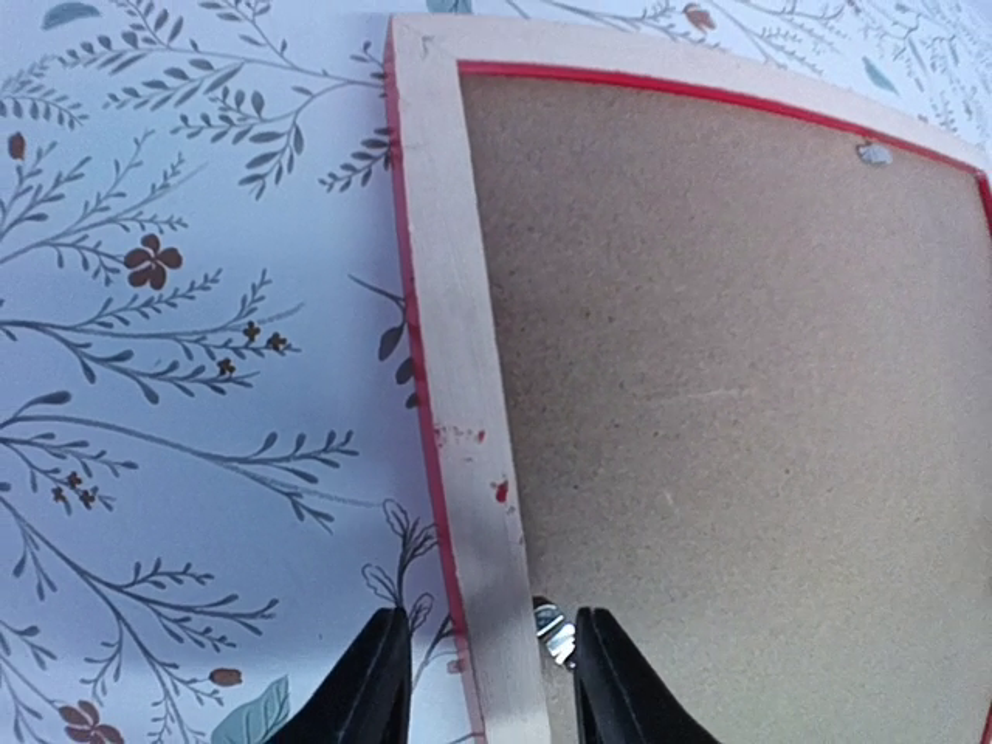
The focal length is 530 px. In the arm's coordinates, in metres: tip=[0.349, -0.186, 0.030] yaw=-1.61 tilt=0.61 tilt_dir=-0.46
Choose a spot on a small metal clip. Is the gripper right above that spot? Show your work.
Small metal clip: at (555, 631)
Going straight down, the gripper lands at: (472, 603)
Offset right in the picture ≈ 0.022 m
Offset up in the picture ≈ -0.012 m
Picture right, in the arm's axes = (cos(yaw), sin(yaw)) = (cos(-1.61), sin(-1.61)) = (-0.039, -0.999)
Picture up, in the arm's axes = (-sin(yaw), cos(yaw)) = (0.999, -0.039)
Move = offset right × picture right + offset up × picture up = 0.022 × (-0.039, -0.999) + (-0.012) × (0.999, -0.039) = (-0.013, -0.022) m
Goal = tip + move = (0.349, -0.186) + (-0.013, -0.022) = (0.336, -0.208) m
Distance to move = √((-0.013)² + (-0.022)²) = 0.026 m
Lined up (within 0.02 m)? 0.026 ≥ 0.02, so no
